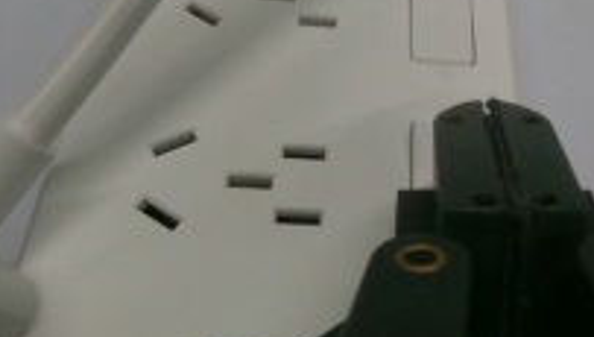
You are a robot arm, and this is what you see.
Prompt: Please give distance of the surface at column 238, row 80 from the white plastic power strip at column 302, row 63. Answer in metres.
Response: Around 0.013 metres, point to point.

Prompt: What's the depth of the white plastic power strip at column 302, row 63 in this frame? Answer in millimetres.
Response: Roughly 129 millimetres.

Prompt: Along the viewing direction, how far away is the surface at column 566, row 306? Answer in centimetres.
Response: Around 7.2 centimetres.

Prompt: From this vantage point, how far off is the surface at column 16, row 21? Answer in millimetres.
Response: Maybe 167 millimetres.

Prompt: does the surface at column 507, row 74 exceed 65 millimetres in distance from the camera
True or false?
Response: true

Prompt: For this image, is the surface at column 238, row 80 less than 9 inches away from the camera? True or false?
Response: true

